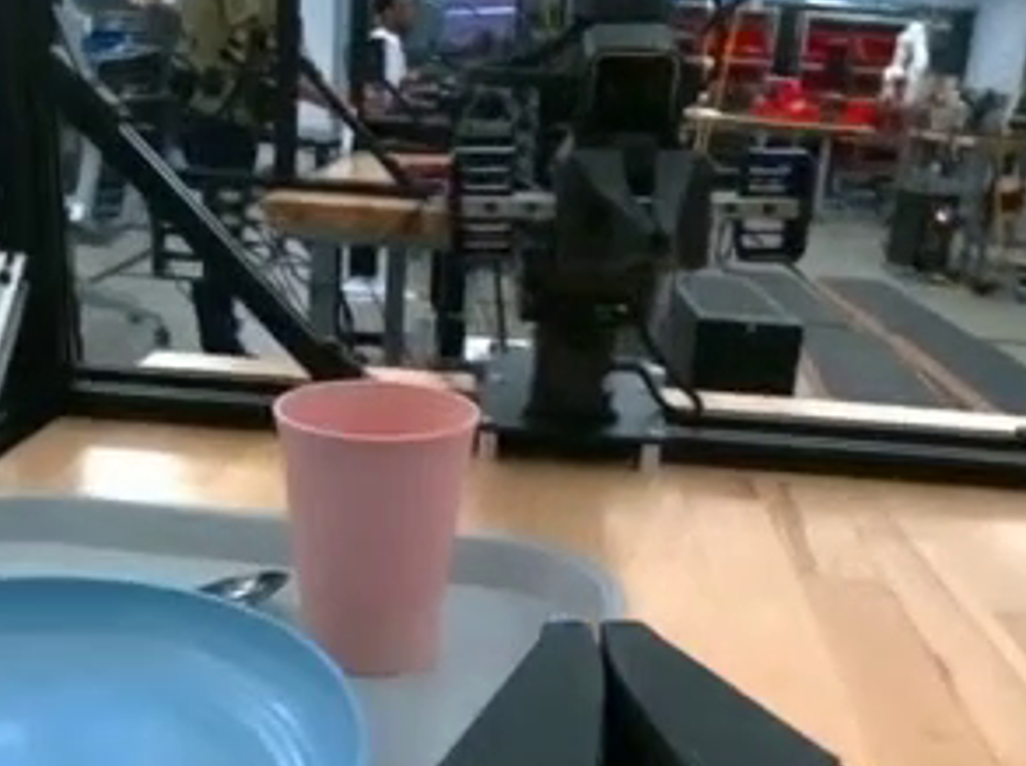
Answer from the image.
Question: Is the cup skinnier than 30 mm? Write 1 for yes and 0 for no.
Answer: 0

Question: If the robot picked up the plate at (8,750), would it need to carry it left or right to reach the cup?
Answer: right

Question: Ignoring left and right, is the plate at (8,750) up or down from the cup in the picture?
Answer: down

